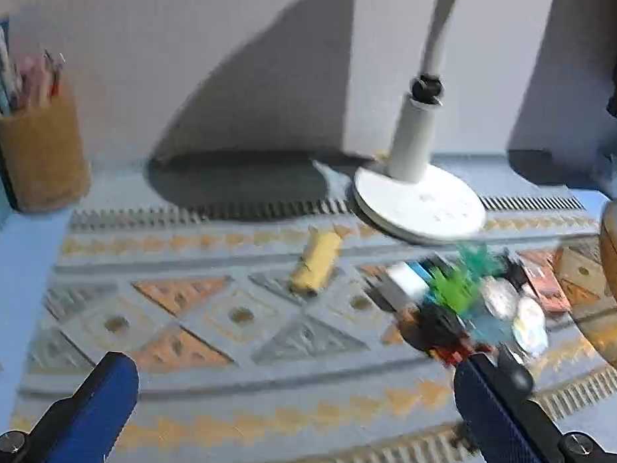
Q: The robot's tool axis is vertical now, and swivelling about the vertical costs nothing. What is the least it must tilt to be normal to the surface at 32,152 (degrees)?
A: 87 degrees.
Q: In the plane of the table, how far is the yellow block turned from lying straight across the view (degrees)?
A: 74 degrees.
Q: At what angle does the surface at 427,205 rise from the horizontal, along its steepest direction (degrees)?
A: 2 degrees.
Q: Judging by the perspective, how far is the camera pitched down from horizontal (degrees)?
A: 38 degrees.
